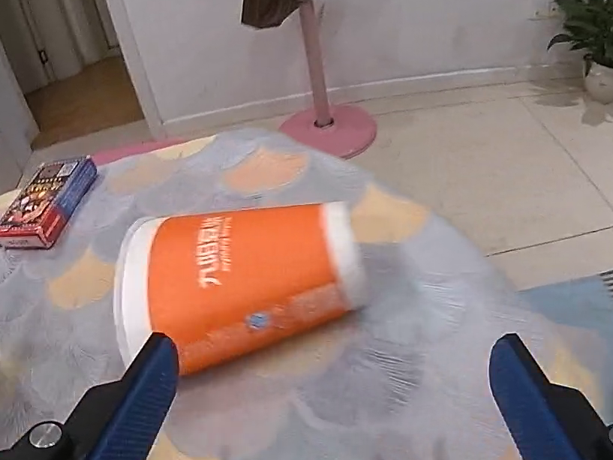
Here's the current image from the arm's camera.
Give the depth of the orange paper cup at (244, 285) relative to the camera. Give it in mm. 195 mm
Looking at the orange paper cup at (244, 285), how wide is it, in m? 0.067 m
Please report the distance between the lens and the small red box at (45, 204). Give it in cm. 29.5 cm
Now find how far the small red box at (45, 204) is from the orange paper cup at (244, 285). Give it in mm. 208 mm
